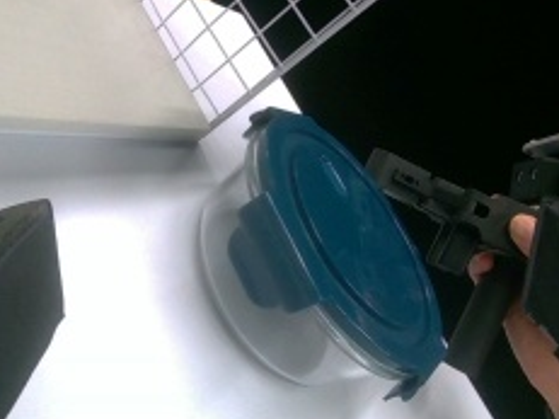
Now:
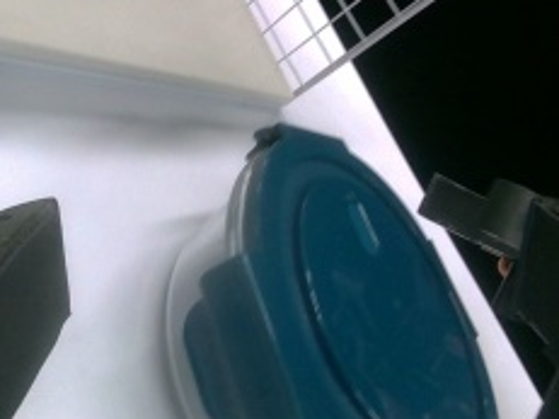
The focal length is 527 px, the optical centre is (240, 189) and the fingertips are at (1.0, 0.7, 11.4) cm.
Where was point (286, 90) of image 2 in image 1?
[202, 122]
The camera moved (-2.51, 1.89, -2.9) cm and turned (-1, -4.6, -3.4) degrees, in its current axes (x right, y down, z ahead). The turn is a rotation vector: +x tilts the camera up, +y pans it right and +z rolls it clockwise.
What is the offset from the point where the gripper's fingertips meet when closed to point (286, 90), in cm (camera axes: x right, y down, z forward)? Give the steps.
In image 1: (202, 122)
Lens distortion: small
With the camera's turn undone = (202, 122) rotated by (1, 4.6, 3.4) degrees = (249, 112)
Parallax in x = 249 - 286 = -37 px
Pixels from centre = 249 - 240 = 9 px
Depth = (focal length · move right - pixels from centre · move ahead) / parallax = (527 · (-2.51) - 9 · (-2.9)) / (-37) = (-1322.77 - (-26.1)) / (-37) = -1296.67 / (-37) = 35.0 cm
Right of the camera = (x - centre x) · depth / focal length = (286 - 240) · 35.0 / 527 = 3.1 cm
Down from the camera = (y - centre y) · depth / focal length = (90 - 189) · 35.0 / 527 = -6.6 cm
From the fingertips = (right, down, depth) - fingertips = (3.1, -6.6, 35.0) - (1.0, 0.7, 11.4) = (2.1, -7.3, 23.6) cm
Would the fingertips close on that exact spot? no
